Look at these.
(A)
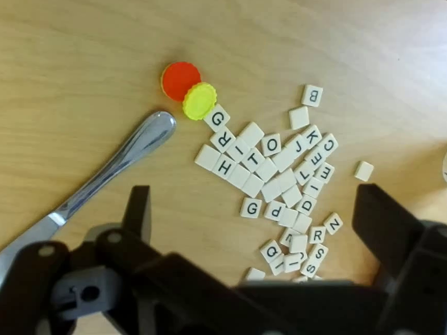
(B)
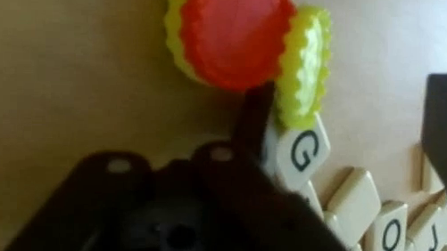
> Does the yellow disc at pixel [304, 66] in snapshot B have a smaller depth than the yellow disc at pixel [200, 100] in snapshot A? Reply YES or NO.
YES
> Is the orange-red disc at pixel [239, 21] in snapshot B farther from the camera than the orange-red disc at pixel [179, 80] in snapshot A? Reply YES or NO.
NO
